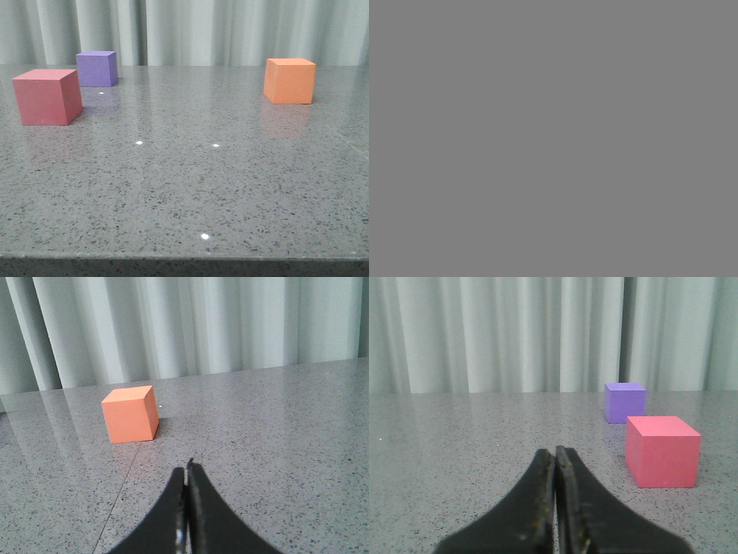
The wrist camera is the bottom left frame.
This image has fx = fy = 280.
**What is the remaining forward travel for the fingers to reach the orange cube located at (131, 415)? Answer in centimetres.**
around 25.7 cm

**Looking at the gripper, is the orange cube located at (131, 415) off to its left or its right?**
left

